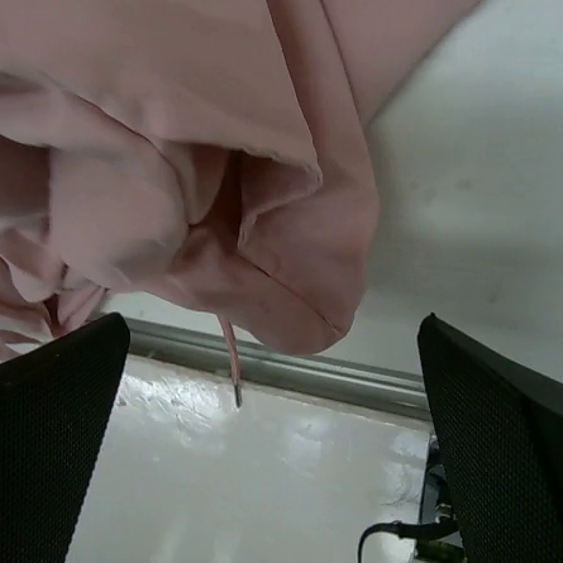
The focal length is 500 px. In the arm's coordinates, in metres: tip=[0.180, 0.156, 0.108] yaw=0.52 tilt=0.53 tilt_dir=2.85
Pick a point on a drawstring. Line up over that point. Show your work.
Drawstring: at (234, 359)
Spot straight below the gripper: (317, 262)
Error right in the image: about -0.066 m
Error up in the image: about -0.105 m
Image right, in the arm's axes = (cos(yaw), sin(yaw)) = (cos(0.52), sin(0.52)) = (0.868, 0.497)
Image up, in the arm's axes = (-sin(yaw), cos(yaw)) = (-0.497, 0.868)
Move = error right * image right + error up * image up = -0.066 * (0.868, 0.497) + (-0.105) * (-0.497, 0.868) = (-0.005, -0.124) m
Goal = tip + move = (0.180, 0.156) + (-0.005, -0.124) = (0.175, 0.032) m
Distance to move = sqrt((-0.005)^2 + (-0.124)^2) = 0.124 m
Lined up before the move (within 0.02 m)? 0.124 >= 0.02, so no
